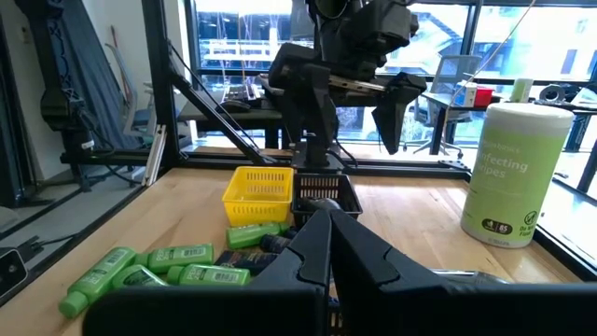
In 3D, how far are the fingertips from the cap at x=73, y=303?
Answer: Roughly 35.7 centimetres
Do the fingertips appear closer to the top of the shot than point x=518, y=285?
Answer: Yes
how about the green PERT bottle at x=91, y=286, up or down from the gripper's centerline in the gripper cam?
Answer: Down
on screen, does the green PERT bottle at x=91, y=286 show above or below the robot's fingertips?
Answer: Below
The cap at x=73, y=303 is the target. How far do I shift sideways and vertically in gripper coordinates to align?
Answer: Left: 25.9 centimetres and down: 19.3 centimetres
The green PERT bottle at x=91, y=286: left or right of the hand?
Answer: Left
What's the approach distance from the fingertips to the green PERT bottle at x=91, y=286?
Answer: Roughly 17.4 centimetres
